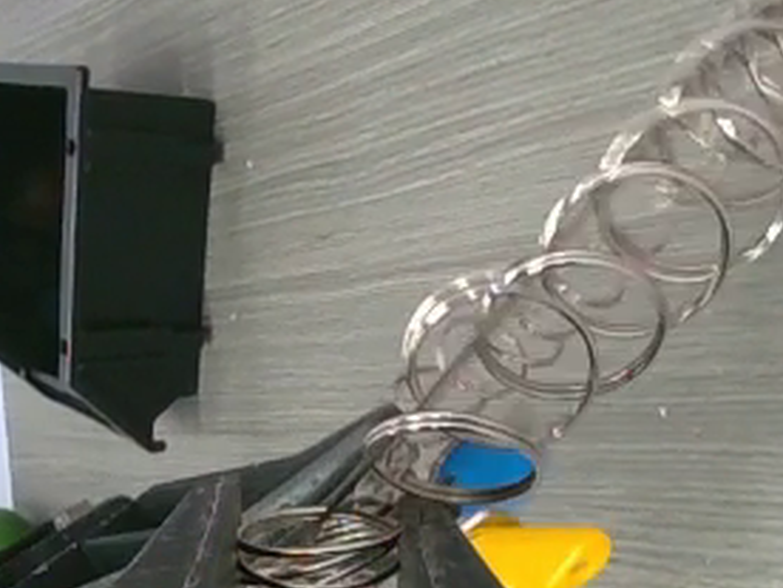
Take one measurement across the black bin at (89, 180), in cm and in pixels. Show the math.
Physical size ≈ 14.4 cm
Edge pixels: (82, 410), (94, 89)
Apparent size = √((94 - 82)² + (410 - 89)²) = 321 px
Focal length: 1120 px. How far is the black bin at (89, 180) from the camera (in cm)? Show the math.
Distance from the camera = focal length · physical size / apparent size = 1120 · 14.4 / 321 = 50.2 cm
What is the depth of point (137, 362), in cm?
53.2
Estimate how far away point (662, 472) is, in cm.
36.3
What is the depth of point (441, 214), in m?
0.43
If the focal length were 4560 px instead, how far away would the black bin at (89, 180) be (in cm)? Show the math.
Distance from the camera = focal length · physical size / apparent size = 4560 · 14.4 / 321 = 204.6 cm
